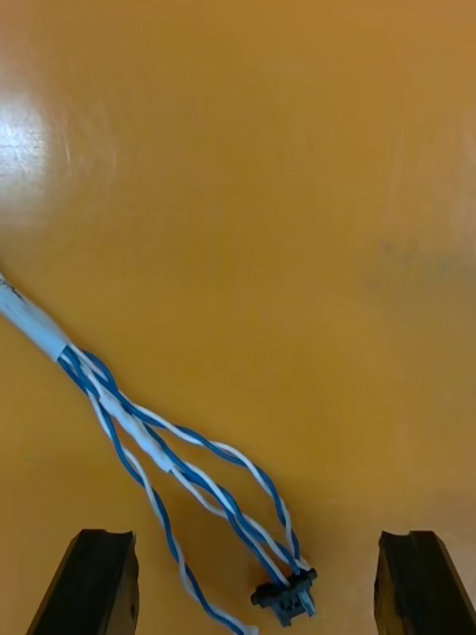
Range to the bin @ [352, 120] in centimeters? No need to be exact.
Maybe 11 cm.

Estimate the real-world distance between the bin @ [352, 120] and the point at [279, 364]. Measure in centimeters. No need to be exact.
Close to 5 cm.

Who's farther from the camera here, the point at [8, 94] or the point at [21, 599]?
That would be the point at [21, 599].

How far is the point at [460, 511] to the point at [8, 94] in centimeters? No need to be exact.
Estimated: 14 cm.

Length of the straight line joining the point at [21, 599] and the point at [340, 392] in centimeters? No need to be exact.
Approximately 9 cm.

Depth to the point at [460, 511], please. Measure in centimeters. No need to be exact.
Maybe 13 cm.

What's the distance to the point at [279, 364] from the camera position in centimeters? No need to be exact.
Roughly 12 cm.

